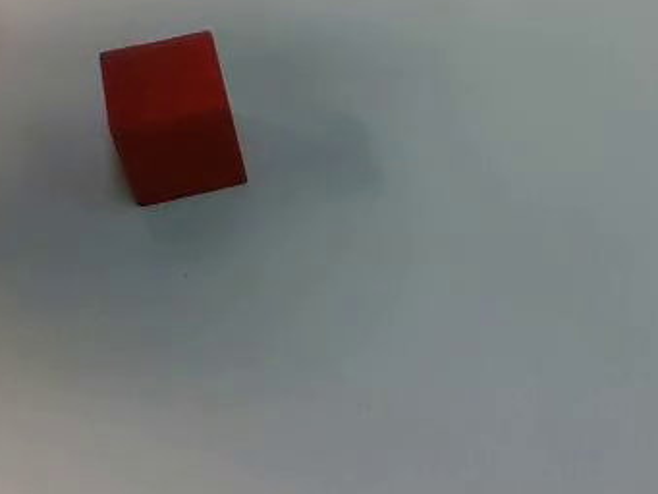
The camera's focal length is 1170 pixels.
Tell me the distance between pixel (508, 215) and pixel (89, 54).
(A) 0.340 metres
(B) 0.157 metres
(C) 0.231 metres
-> (C) 0.231 metres
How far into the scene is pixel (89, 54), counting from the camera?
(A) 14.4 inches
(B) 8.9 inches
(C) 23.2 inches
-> (C) 23.2 inches
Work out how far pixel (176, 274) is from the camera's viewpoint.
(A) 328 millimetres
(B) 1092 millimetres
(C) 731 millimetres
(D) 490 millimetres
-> (D) 490 millimetres
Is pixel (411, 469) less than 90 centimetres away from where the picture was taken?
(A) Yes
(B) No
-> (A) Yes
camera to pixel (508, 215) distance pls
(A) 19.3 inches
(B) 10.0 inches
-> (A) 19.3 inches
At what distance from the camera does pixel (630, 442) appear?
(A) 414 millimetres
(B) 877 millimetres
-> (A) 414 millimetres
